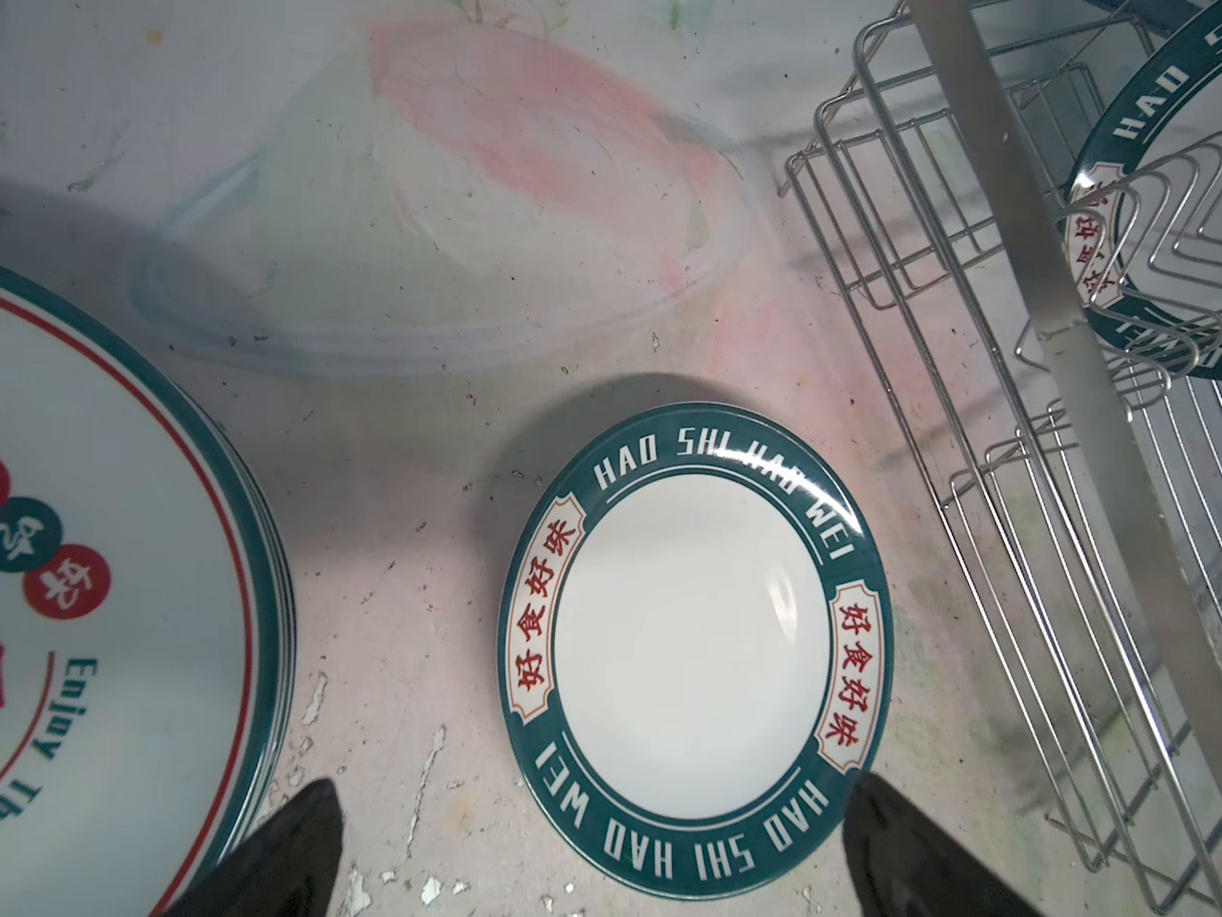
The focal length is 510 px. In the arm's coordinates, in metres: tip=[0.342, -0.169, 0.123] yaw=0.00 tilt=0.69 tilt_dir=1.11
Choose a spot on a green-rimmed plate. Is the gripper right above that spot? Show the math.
Green-rimmed plate: at (1171, 103)
Where the gripper would land: (496, 697)
Offset right in the image ≈ 0.331 m
Offset up in the image ≈ 0.263 m
Image right, in the arm's axes = (cos(yaw), sin(yaw)) = (cos(0.00), sin(0.00)) = (1.000, 0.000)
Image up, in the arm's axes = (-sin(yaw), cos(yaw)) = (0.000, 1.000)
Move = offset right · image right + offset up · image up = 0.331 · (1.000, 0.000) + 0.263 · (0.000, 1.000) = (0.331, 0.263) m
New position = tip + move = (0.342, -0.169) + (0.331, 0.263) = (0.673, 0.094) m
Length of the move = √(0.331² + 0.263²) = 0.423 m
Lined up (within 0.02 m)? 0.423 ≥ 0.02, so no
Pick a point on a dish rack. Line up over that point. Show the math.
Dish rack: at (881, 179)
Where the gripper would land: (496, 697)
Offset right in the image ≈ 0.222 m
Offset up in the image ≈ 0.251 m
Image right, in the arm's axes = (cos(yaw), sin(yaw)) = (cos(0.00), sin(0.00)) = (1.000, 0.000)
Image up, in the arm's axes = (-sin(yaw), cos(yaw)) = (0.000, 1.000)
Move = offset right · image right + offset up · image up = 0.222 · (1.000, 0.000) + 0.251 · (0.000, 1.000) = (0.222, 0.251) m
New position = tip + move = (0.342, -0.169) + (0.222, 0.251) = (0.564, 0.082) m
Length of the move = √(0.222² + 0.251²) = 0.335 m
Already lined up (within 0.02 m)? 0.335 ≥ 0.02, so no
